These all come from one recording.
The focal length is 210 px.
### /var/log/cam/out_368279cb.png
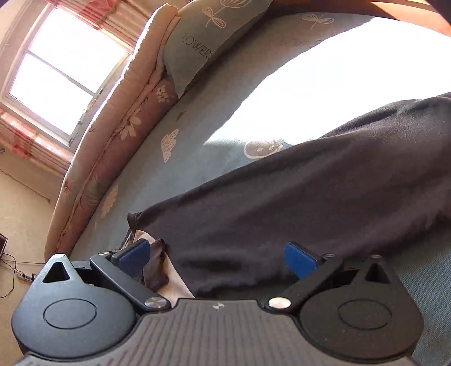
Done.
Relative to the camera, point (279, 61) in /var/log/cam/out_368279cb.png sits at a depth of 335mm.
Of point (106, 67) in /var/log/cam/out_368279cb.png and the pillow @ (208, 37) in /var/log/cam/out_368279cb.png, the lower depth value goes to the pillow @ (208, 37) in /var/log/cam/out_368279cb.png.
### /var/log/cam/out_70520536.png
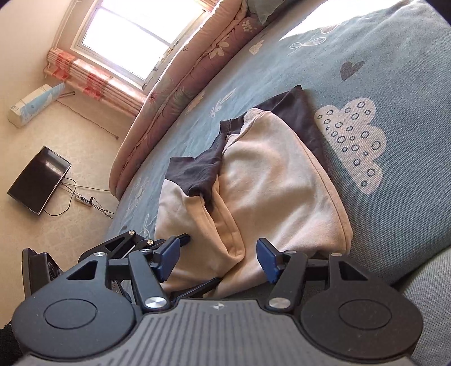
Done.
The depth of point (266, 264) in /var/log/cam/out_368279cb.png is 176mm.
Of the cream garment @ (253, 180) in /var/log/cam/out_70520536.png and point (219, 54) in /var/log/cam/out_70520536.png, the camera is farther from point (219, 54) in /var/log/cam/out_70520536.png.
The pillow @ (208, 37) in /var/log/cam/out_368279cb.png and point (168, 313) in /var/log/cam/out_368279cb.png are 636mm apart.
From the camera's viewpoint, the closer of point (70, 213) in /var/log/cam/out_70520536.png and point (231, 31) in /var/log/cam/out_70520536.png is point (231, 31) in /var/log/cam/out_70520536.png.
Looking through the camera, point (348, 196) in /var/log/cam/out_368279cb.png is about 151mm away.
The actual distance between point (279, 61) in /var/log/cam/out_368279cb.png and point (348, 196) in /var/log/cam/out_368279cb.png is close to 318mm.
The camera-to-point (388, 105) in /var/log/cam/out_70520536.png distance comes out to 134mm.
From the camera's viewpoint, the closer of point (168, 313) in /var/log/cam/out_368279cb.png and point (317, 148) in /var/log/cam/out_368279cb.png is point (168, 313) in /var/log/cam/out_368279cb.png.
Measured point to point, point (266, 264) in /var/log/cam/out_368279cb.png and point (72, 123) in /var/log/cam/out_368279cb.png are 2805mm apart.
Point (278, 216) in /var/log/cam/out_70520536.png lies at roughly 185mm from the camera.
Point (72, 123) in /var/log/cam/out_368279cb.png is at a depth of 2049mm.
